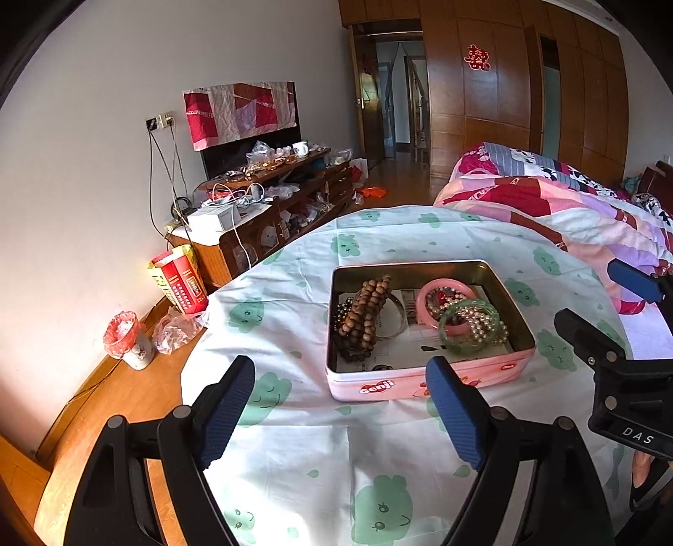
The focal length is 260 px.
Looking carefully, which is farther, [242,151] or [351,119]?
[351,119]

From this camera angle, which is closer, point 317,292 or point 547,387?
point 547,387

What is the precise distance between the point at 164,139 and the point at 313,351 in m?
1.403

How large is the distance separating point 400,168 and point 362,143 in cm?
75.2

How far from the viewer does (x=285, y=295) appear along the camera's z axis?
1.079 ft

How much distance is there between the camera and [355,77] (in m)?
2.270

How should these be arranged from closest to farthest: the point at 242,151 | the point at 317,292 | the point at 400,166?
1. the point at 317,292
2. the point at 242,151
3. the point at 400,166

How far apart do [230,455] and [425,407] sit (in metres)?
0.174

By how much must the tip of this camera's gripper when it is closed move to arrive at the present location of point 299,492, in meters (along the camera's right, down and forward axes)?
(-0.028, 0.112, 0.012)

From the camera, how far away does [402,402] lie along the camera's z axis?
210 mm

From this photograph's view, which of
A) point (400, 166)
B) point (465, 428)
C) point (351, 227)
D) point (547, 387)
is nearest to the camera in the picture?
point (465, 428)

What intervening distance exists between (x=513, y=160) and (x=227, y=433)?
4.836 feet

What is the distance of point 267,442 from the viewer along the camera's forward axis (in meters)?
0.178

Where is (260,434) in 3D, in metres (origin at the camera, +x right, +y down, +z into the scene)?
(-0.065, 0.121, 0.183)

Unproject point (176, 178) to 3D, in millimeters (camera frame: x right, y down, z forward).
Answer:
(-881, -598, 1101)

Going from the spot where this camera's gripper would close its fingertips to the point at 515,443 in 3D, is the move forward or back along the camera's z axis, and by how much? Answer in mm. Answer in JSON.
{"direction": "back", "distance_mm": 79}

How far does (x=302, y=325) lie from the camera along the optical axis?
29.1 centimetres

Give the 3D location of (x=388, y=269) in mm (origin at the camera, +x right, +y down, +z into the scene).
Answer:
(59, -23, 302)

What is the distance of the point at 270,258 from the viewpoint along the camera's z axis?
16.09 inches

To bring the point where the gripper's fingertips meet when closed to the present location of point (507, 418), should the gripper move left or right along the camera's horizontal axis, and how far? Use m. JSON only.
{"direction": "right", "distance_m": 0.055}

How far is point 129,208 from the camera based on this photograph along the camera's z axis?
0.914 meters

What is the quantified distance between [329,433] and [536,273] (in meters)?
0.373

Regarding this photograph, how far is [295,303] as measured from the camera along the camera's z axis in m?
0.317

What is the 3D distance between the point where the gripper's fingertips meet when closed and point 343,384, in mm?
76

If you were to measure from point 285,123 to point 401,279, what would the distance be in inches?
67.99

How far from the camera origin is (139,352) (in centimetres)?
90.3

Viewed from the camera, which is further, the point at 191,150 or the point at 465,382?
the point at 191,150
